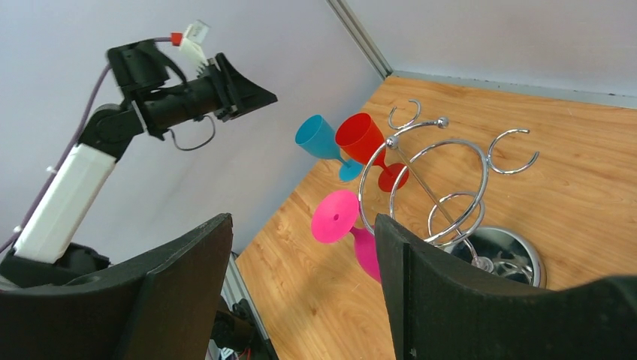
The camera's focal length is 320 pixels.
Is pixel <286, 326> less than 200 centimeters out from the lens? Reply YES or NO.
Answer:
YES
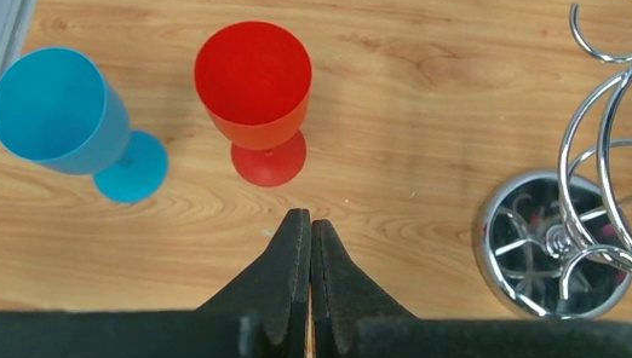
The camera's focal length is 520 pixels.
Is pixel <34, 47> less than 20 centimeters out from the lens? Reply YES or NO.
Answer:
NO
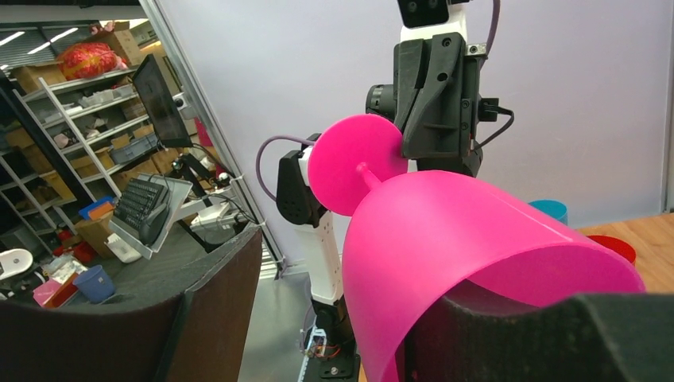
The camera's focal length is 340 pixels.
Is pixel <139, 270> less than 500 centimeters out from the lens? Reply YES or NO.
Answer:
YES
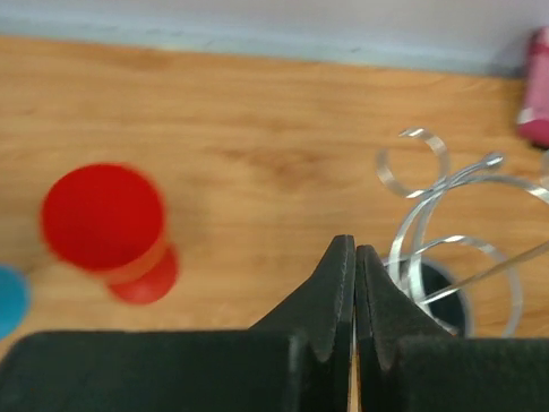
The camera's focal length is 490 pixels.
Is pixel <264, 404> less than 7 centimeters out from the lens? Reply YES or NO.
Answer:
YES
